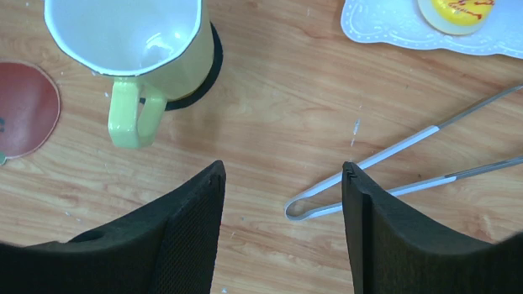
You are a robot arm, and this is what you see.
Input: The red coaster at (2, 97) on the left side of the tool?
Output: yes
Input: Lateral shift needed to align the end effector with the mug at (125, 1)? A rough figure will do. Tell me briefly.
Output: Looks like 113 mm left.
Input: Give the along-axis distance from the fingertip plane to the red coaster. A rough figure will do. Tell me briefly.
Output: About 122 mm, forward only.
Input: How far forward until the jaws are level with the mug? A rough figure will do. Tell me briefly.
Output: Close to 140 mm.
